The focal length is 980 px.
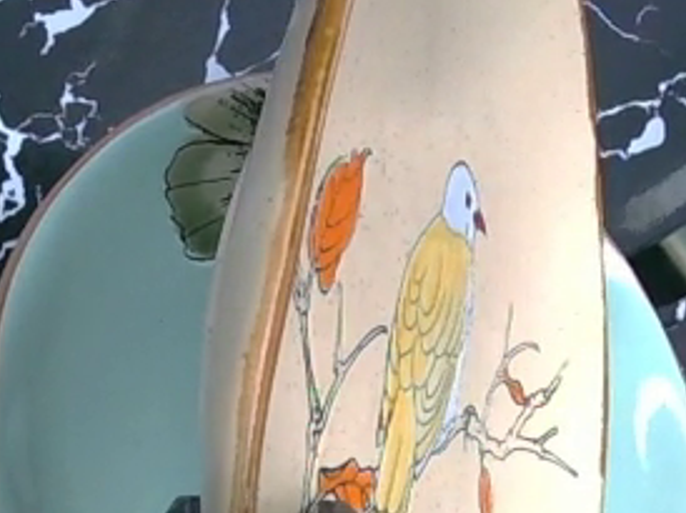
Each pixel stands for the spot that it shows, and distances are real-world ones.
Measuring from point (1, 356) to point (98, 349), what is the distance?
0.088ft

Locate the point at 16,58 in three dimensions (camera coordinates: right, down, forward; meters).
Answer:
(-0.082, -0.049, 0.249)

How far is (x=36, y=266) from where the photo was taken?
0.209m

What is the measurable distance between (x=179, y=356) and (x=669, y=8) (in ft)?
0.864

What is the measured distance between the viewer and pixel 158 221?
23.5cm

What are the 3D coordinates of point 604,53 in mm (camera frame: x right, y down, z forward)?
(92, -71, 369)

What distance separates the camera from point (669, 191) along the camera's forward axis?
35.6 cm

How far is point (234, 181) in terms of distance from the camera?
251mm

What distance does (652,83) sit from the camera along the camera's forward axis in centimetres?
37.6

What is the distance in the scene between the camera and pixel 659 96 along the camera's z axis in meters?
0.375

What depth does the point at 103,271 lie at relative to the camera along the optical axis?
0.728 feet

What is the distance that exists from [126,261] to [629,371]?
0.463 ft

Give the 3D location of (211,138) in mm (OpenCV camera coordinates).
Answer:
(-33, -28, 246)

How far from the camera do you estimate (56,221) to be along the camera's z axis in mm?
216

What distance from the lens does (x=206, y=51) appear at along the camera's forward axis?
0.280 metres
